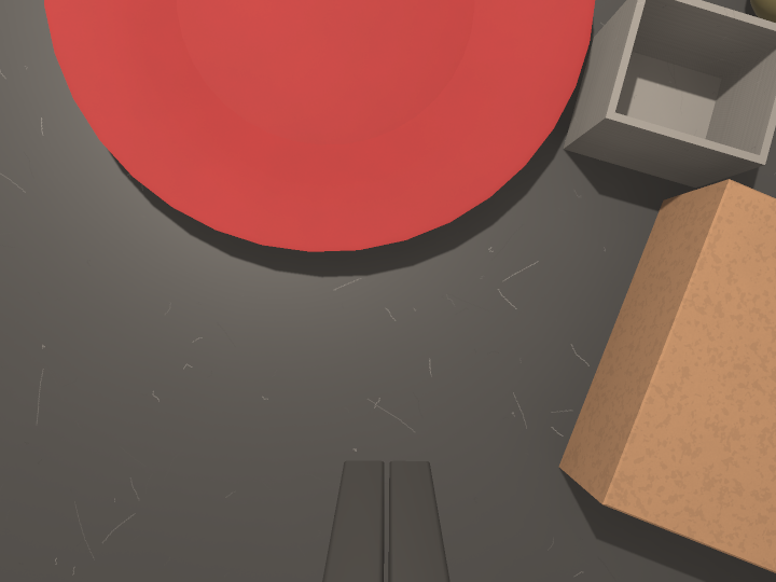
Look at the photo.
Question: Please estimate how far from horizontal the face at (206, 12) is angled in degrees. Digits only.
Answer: 0

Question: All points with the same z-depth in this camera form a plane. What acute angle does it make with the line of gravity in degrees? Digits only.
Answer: 88

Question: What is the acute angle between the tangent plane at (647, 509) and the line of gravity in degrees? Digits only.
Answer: 90

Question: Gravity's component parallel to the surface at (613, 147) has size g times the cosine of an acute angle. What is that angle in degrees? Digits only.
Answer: 0

